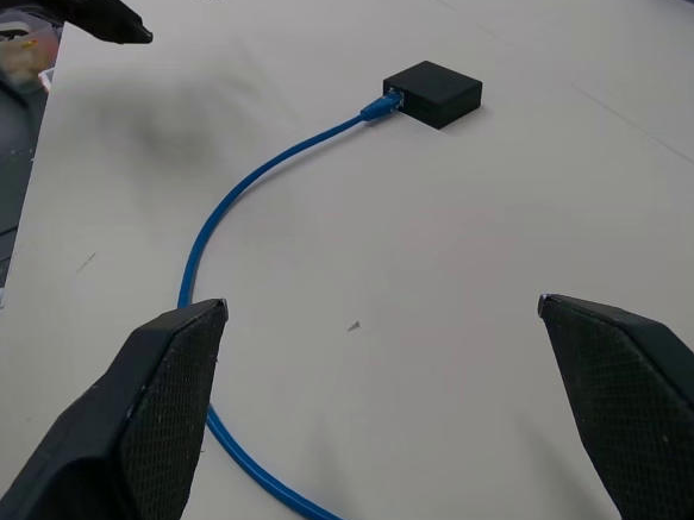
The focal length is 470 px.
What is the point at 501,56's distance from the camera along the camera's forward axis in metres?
0.375

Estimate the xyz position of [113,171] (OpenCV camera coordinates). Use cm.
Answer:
(-15.3, -5.8, 30.3)

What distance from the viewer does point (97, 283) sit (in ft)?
0.778

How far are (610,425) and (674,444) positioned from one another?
1.5 centimetres

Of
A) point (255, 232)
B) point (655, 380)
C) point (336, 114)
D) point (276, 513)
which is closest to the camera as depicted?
point (655, 380)

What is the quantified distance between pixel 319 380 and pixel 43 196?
0.227 meters

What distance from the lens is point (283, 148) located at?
0.305 m

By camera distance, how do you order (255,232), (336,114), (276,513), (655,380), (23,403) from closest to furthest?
(655,380)
(276,513)
(23,403)
(255,232)
(336,114)

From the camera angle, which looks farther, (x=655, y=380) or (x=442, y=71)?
(x=442, y=71)

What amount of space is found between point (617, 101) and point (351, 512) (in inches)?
12.31

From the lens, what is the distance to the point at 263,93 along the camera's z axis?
357 mm

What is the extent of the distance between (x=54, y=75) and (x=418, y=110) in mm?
330

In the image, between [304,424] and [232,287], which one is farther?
[232,287]

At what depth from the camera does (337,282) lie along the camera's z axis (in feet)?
0.744

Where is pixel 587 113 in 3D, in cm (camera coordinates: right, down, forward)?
(15.9, -9.7, 31.4)

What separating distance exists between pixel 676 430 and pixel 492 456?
105 mm

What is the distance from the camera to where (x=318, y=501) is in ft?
0.510

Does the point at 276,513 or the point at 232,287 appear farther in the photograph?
the point at 232,287

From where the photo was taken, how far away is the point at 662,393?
6.6 cm

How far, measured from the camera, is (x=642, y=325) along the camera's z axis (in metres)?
0.077

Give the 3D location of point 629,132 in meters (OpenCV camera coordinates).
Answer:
(0.176, -0.080, 0.296)

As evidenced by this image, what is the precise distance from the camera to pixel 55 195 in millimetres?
292

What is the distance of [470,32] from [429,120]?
0.154m
